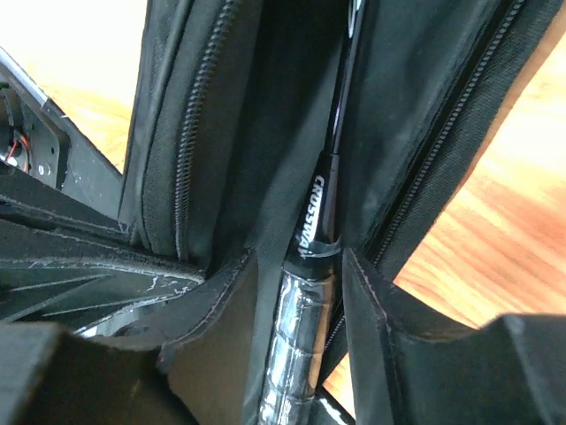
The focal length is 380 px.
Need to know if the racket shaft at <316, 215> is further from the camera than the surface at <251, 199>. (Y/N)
N
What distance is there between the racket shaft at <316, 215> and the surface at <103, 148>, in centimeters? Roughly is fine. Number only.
21
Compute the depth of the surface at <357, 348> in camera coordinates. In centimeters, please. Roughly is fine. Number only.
10
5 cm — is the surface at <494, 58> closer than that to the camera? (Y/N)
N
